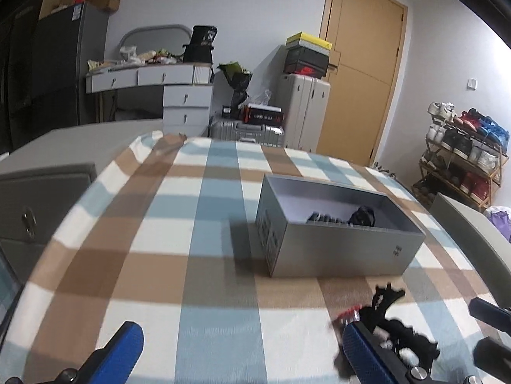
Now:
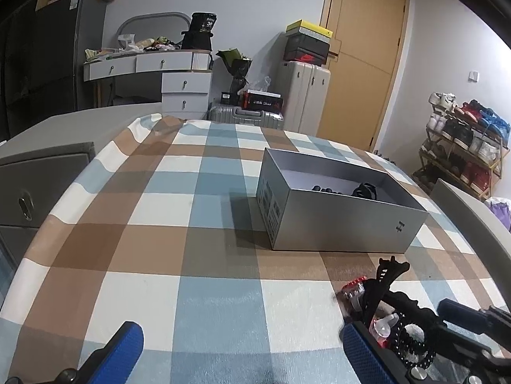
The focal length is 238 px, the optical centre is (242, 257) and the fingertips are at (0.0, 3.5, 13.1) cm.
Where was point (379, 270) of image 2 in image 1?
[375, 297]
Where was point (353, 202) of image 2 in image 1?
[351, 232]
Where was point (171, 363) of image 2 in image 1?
out of view
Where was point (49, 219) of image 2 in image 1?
[53, 243]
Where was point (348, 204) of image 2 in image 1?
[345, 233]
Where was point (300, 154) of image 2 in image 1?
[298, 180]
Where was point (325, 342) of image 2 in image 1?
[320, 369]
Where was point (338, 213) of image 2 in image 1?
[335, 242]
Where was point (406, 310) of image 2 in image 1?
[400, 337]
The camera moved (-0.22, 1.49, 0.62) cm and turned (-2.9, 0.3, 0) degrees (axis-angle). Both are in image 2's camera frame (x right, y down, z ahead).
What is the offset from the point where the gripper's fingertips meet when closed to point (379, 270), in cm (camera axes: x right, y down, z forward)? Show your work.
Match in image 1: (375, 297)
Lens distortion: too large to triangulate
Depth ~ 18.6 cm
Right of the camera ~ 12.1 cm
Down from the camera ~ 1.2 cm
Offset = (right, down, depth) - fingertips = (12.1, 1.2, 18.6) - (0.0, 3.5, 13.1) = (12.1, -2.3, 5.5) cm
Between the fingers? no
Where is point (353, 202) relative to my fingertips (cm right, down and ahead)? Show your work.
Match in image 1: (351, 232)
Lens distortion: too large to triangulate
Depth ~ 18.8 cm
Right of the camera ~ 9.7 cm
Down from the camera ~ -4.8 cm
Offset = (right, down, depth) - fingertips = (9.7, -4.8, 18.8) - (0.0, 3.5, 13.1) = (9.7, -8.3, 5.7) cm
Between the fingers? no
